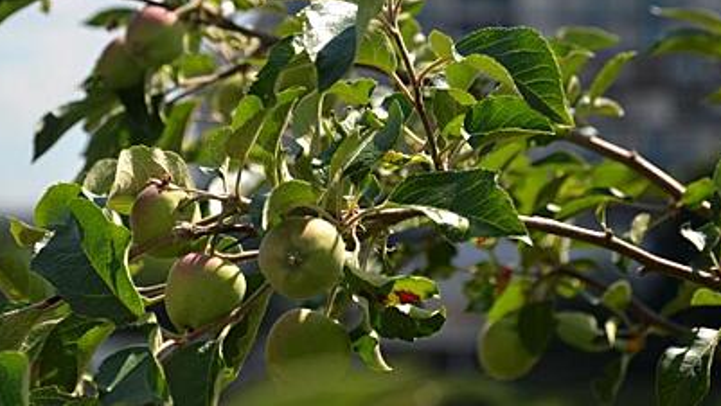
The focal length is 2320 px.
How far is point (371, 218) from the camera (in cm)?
118.9
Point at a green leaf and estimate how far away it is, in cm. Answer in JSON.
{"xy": [464, 200], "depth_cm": 114.5}
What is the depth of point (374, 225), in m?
1.201
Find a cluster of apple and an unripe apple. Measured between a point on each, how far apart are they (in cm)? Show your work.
Cluster of apple: pixel (225, 282), depth ≈ 115.6 cm
Unripe apple: pixel (302, 257), depth ≈ 111.2 cm
Gap across the image ≈ 4.1 cm
Depth gap = 115.6 - 111.2 = 4.4 cm
Distance = √(gap across the image² + depth gap²) = √(4.1² + 4.4²) = 6.0 cm
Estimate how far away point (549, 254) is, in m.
1.731
